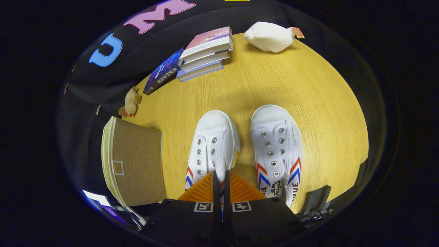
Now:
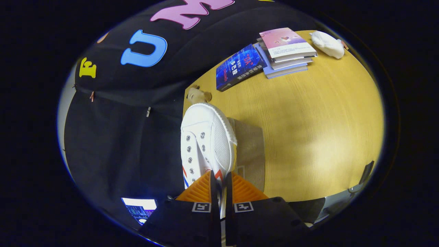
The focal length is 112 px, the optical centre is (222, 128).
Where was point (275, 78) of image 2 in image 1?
[187, 81]
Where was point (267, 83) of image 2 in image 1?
[179, 86]
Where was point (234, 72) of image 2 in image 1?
[156, 76]
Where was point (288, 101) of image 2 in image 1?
[188, 104]
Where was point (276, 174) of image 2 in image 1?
[171, 183]
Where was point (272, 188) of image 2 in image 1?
[171, 197]
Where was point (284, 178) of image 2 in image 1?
[178, 189]
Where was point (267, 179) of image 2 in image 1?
[165, 186]
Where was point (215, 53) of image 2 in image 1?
[157, 57]
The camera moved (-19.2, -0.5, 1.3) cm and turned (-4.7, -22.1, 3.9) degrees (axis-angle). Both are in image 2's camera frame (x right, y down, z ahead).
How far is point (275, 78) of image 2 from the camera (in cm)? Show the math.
Same point in image 1: (187, 81)
Lens distortion: too large to triangulate
Depth by eye ≈ 34.1 cm
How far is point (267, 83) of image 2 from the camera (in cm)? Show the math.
Same point in image 1: (179, 86)
Lens distortion: too large to triangulate
Depth by eye ≈ 36.4 cm
